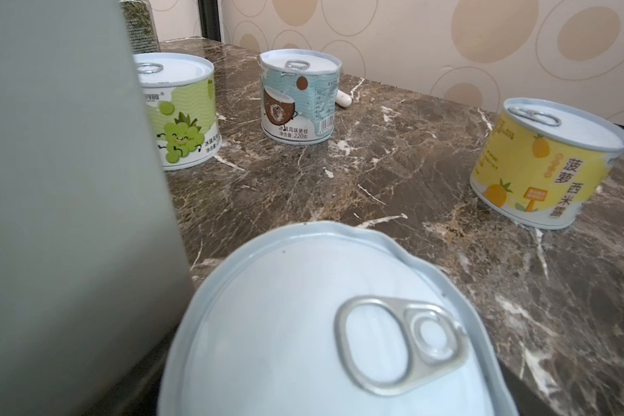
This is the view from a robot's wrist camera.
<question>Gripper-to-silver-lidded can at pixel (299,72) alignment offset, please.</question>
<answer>left: 1.3 centimetres, up: 5.7 centimetres</answer>
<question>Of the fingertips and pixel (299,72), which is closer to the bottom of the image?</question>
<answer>the fingertips</answer>
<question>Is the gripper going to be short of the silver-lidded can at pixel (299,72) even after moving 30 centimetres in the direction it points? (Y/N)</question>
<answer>N</answer>
